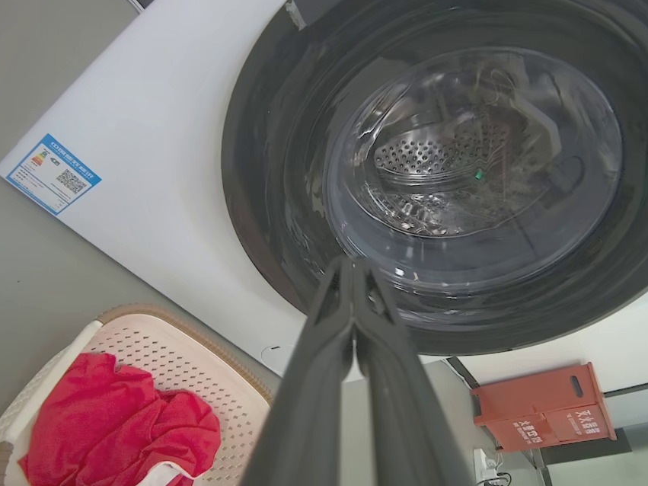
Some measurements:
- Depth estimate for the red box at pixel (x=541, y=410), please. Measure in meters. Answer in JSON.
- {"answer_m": 1.29}
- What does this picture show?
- A gripper is in front of a white washing machine with a round dark-rimmed door, with a basket of red cloth and a red box with white writing nearby.
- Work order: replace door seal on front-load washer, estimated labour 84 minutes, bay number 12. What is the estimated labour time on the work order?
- 84 minutes
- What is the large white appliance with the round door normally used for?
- Washing clothes
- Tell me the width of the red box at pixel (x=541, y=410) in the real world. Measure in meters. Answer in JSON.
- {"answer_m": 0.45}
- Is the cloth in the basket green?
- No, the cloth in the basket is red.
